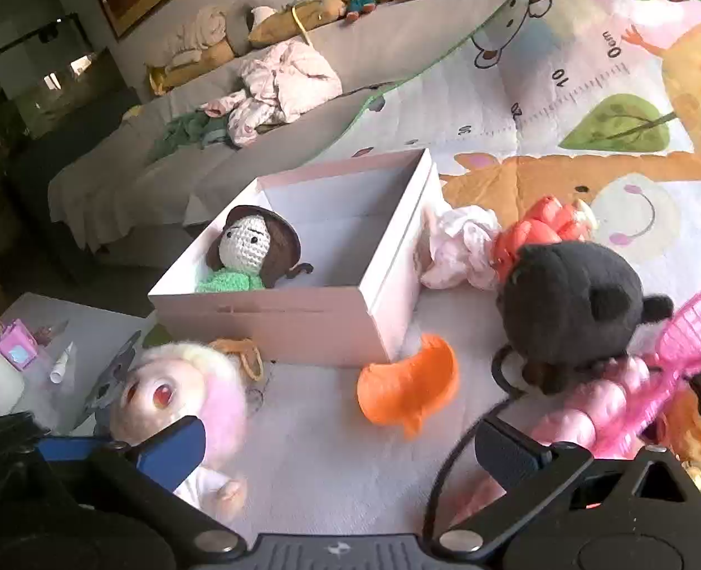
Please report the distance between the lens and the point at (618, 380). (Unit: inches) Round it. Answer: 7
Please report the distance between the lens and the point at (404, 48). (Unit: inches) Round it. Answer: 46
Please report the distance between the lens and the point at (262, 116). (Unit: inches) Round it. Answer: 50
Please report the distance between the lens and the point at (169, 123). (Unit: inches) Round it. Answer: 66
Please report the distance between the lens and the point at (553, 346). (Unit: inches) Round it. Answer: 7
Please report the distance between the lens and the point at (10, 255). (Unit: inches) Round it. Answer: 86
